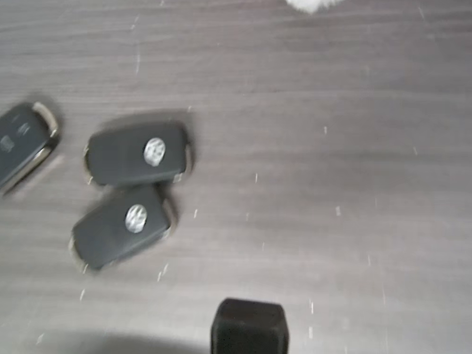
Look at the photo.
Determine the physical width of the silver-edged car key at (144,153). 3.4 cm
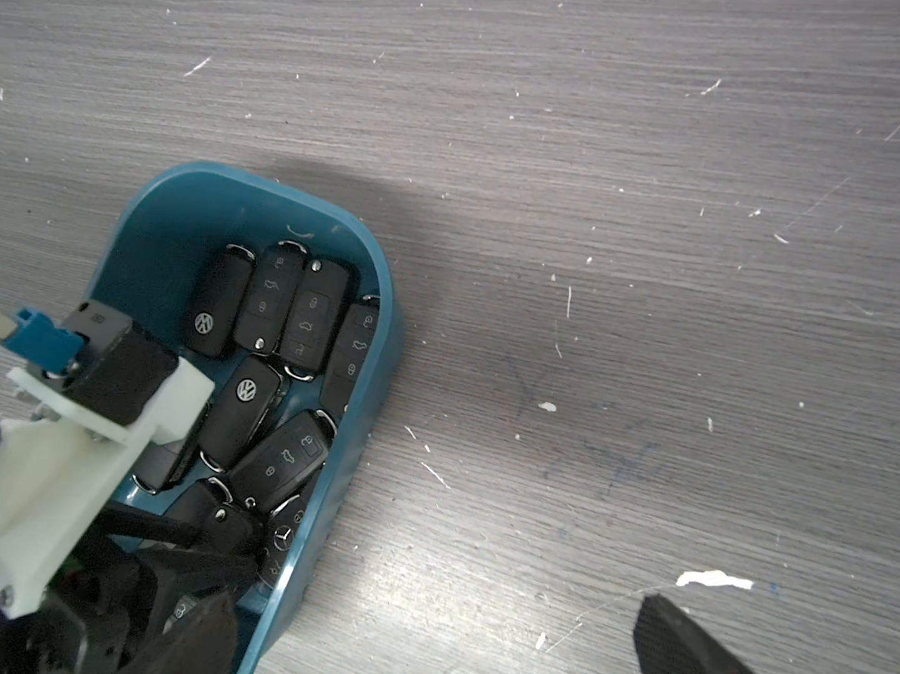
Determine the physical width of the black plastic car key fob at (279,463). 3.2 cm
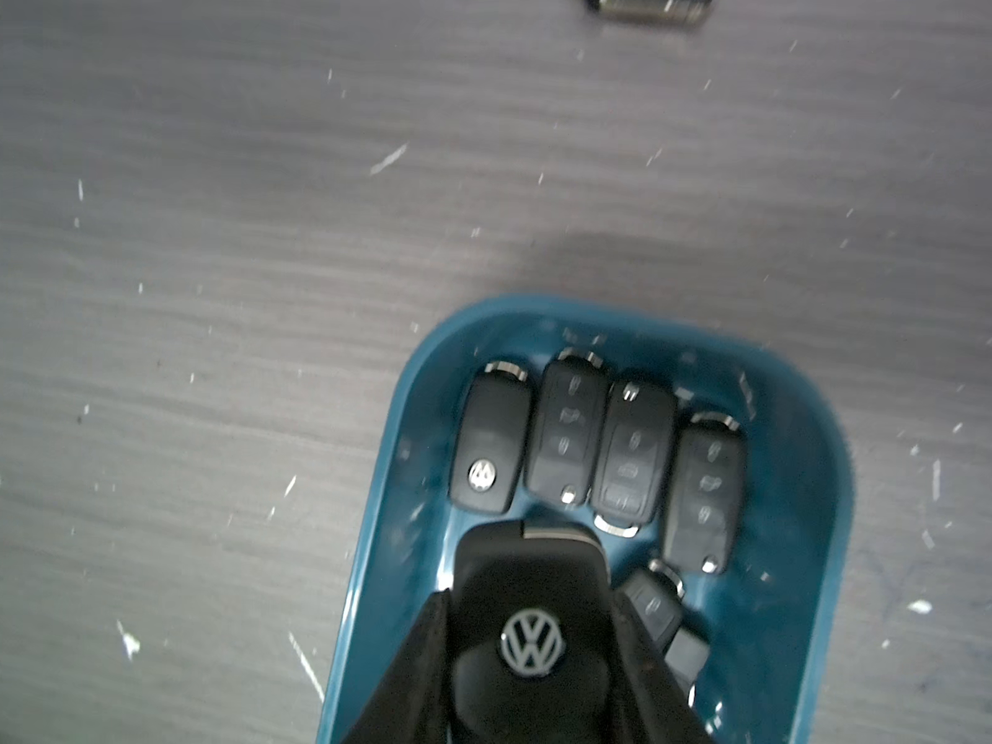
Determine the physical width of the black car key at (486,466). 3.0 cm
